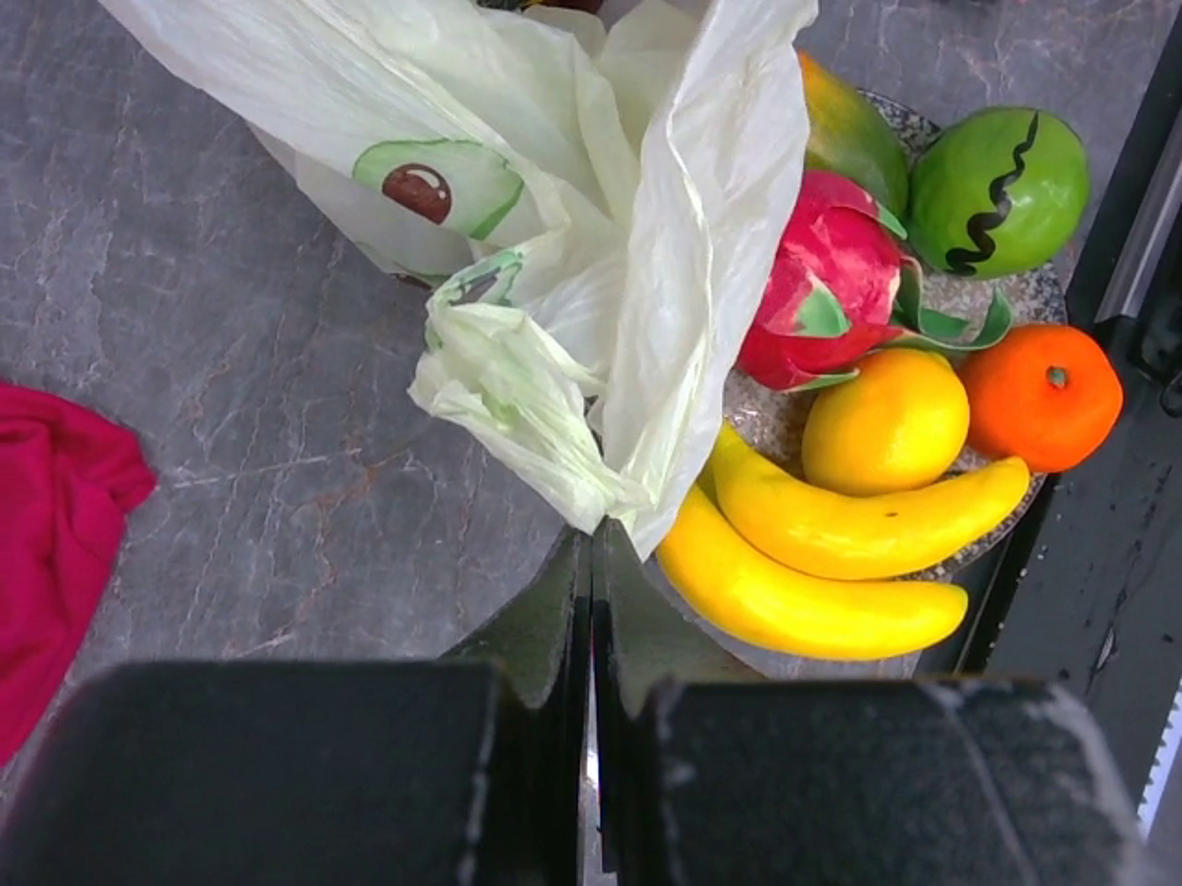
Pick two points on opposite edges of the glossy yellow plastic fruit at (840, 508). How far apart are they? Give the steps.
True span ~ 12.6 cm
Opposite edges: (716, 494), (995, 526)
Span in pixels = sqrt((995 - 716)**2 + (526 - 494)**2) = 281 px
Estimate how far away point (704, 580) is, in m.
0.29
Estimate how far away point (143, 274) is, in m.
0.33
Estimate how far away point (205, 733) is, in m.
0.03
